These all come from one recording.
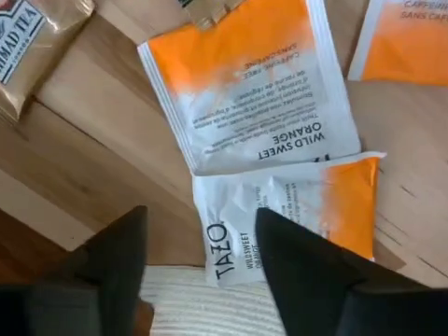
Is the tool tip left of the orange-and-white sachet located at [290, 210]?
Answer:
yes
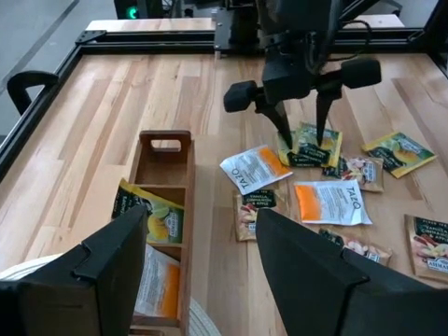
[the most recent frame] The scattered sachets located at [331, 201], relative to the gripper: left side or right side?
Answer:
right
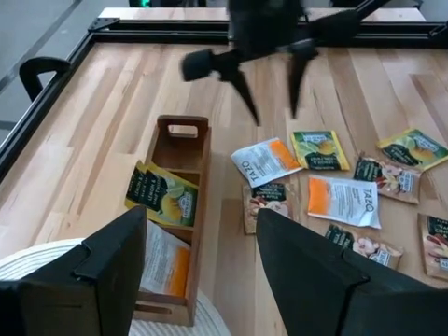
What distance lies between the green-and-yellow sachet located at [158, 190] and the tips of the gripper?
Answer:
23.3 centimetres
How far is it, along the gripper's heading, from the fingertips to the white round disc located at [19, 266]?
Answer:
19.2 centimetres
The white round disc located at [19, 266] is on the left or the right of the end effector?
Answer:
left
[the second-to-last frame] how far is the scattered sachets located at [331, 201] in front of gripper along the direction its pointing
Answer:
24.9 centimetres
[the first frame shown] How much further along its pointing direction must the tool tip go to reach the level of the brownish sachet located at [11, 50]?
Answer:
3.3 centimetres
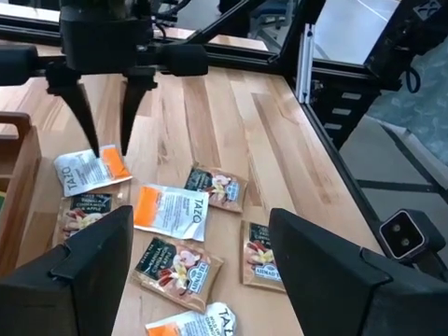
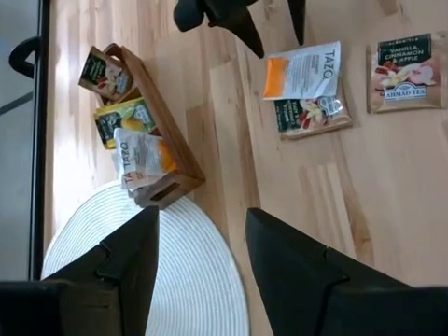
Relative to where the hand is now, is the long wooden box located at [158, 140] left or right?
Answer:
left
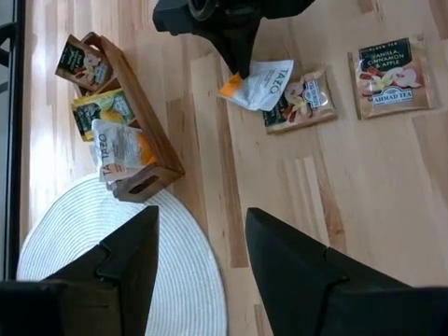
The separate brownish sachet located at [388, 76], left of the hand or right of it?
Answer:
right
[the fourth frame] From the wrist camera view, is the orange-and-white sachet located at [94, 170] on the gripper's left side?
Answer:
yes
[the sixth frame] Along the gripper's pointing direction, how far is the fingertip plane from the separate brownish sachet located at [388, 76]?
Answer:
22.2 centimetres
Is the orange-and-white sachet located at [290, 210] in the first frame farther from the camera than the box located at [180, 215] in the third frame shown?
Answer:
no
